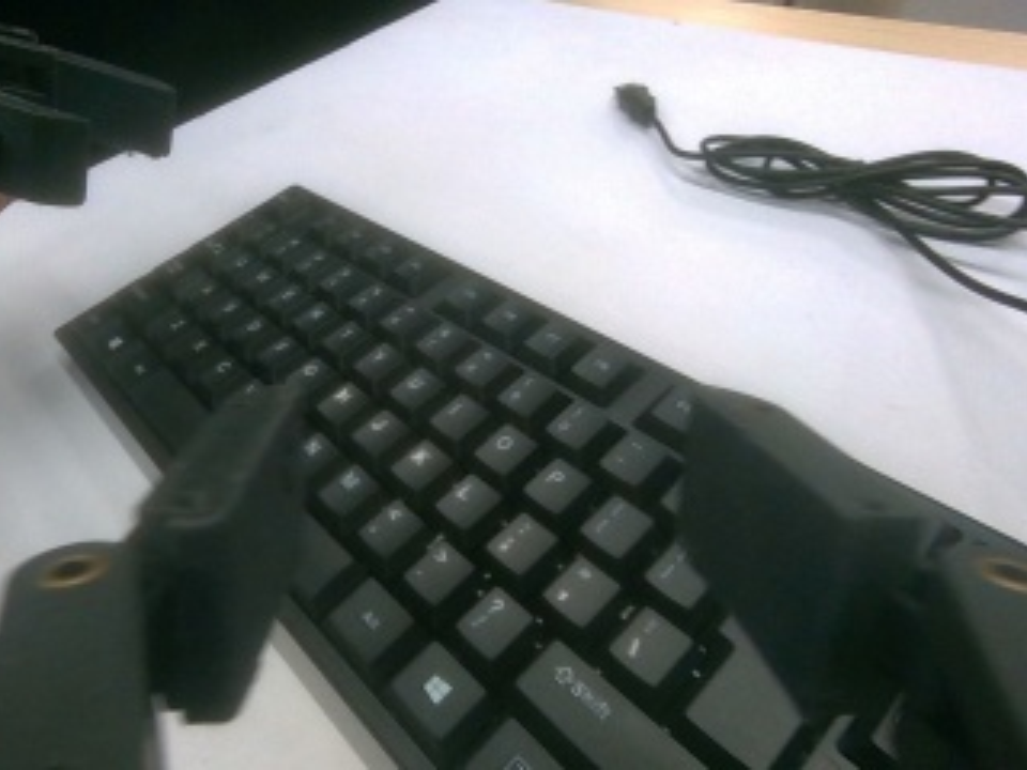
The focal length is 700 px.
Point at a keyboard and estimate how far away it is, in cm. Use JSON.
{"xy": [502, 617], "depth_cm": 16.0}
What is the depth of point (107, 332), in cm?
27.3
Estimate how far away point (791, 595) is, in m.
0.074
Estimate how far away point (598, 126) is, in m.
0.360
